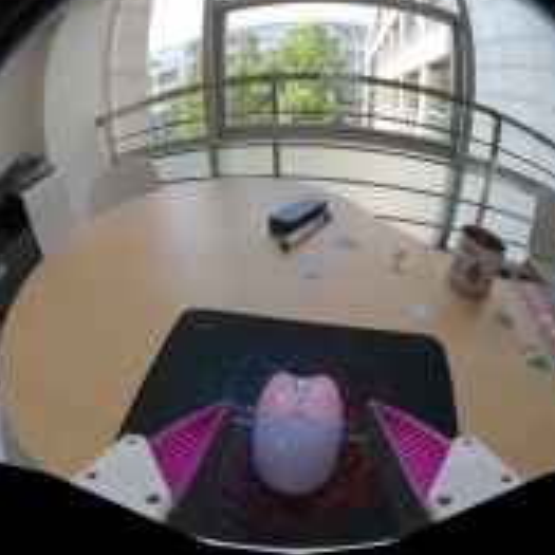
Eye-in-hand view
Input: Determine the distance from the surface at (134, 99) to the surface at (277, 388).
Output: 218.4 cm
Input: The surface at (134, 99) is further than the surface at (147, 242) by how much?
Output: 99.9 cm
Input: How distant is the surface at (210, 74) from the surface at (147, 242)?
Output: 143.3 cm
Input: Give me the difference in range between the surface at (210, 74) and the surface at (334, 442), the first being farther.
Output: 113.8 cm
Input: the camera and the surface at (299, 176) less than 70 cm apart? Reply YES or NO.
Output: NO
